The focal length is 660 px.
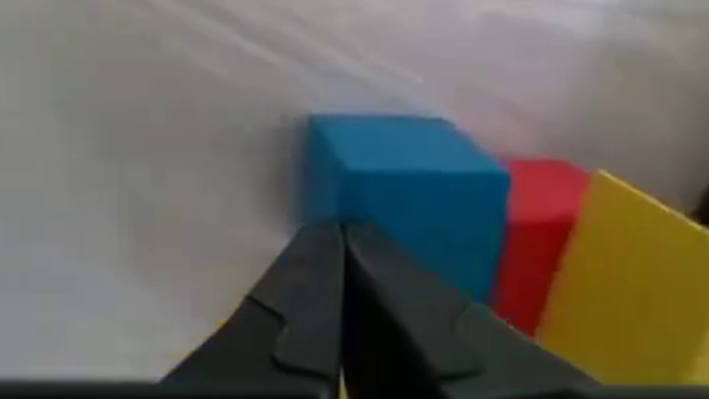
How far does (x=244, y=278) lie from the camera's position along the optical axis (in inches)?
5.69

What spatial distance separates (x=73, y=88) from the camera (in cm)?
11.9

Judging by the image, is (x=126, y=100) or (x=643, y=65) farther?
(x=643, y=65)

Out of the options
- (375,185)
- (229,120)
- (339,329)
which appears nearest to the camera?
(339,329)

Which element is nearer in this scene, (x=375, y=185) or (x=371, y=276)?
(x=371, y=276)

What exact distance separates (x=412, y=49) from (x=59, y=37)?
2.69 inches

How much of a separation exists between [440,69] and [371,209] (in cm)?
4.2

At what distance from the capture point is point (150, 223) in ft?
0.441

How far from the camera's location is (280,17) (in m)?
0.122

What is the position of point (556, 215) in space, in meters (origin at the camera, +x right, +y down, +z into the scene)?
(0.035, 0.002, 0.121)

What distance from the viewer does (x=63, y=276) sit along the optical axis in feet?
0.442

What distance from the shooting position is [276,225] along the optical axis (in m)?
0.141

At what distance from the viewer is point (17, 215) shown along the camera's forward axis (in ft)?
0.416

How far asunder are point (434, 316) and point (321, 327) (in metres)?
0.012

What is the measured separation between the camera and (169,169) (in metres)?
0.130

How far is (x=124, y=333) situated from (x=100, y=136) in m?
0.046

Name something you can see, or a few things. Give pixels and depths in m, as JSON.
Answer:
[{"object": "red block", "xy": [539, 231], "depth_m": 0.120}, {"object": "yellow block", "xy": [655, 298], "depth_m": 0.106}, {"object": "blue block", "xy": [408, 191], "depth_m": 0.108}]

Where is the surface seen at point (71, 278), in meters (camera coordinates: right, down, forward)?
(-0.060, 0.017, 0.135)
